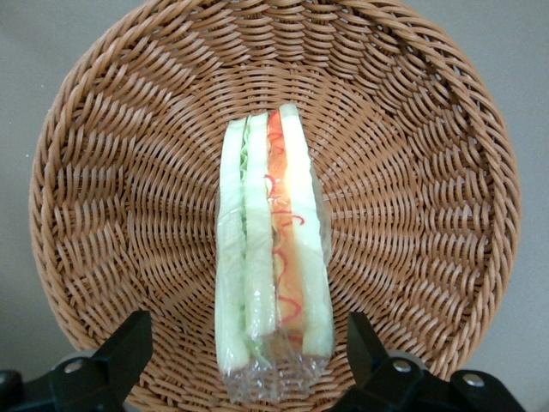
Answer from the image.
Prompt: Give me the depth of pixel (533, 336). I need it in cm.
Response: 26.4 centimeters

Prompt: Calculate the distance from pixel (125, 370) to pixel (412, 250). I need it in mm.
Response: 196 millimeters

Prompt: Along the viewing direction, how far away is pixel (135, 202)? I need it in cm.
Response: 24.1 centimeters

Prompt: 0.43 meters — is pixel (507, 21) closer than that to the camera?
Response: yes

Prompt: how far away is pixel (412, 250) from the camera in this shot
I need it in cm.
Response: 24.0 centimeters

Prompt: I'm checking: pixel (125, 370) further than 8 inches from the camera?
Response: no

